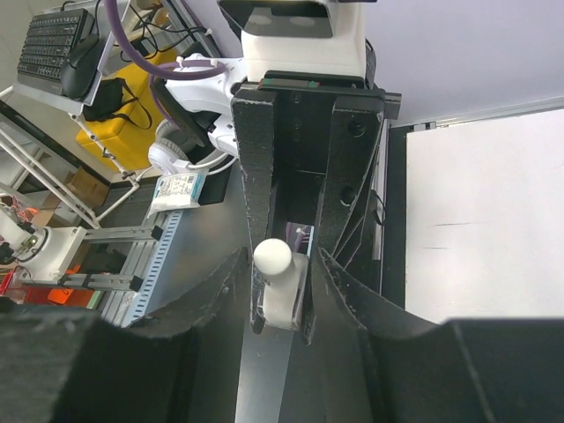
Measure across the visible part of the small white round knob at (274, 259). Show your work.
True span ≈ 1.7 cm
Edges: (264, 240), (281, 273)
Span in pixels = √((281 − 264)² + (273 − 240)²) = 37 px
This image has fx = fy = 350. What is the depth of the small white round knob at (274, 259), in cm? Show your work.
Distance from the camera = focal length × true span / span in pixels = 350 × 1.7 / 37 = 16.1 cm
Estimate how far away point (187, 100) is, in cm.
43.9
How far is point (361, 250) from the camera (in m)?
0.554
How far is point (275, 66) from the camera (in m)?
0.169
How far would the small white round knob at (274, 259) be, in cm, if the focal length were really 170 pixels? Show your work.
Distance from the camera = focal length × true span / span in pixels = 170 × 1.7 / 37 = 7.8 cm
